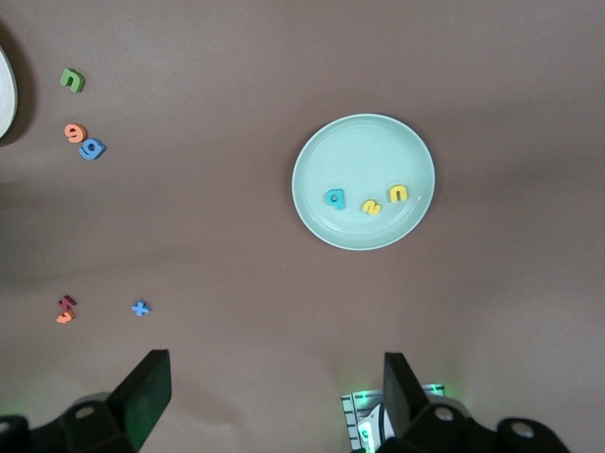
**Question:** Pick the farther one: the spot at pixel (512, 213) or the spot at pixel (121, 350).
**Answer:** the spot at pixel (121, 350)

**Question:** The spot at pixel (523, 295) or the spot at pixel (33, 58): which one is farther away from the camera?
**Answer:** the spot at pixel (523, 295)

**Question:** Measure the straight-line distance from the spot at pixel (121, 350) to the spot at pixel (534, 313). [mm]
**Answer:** 738 mm

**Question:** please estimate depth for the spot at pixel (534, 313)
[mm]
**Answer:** 605 mm

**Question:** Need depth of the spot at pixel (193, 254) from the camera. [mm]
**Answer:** 595 mm

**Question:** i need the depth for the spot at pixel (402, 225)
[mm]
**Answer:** 537 mm

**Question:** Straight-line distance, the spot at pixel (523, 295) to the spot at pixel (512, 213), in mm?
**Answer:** 152 mm

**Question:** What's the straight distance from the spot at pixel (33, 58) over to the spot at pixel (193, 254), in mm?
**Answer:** 344 mm

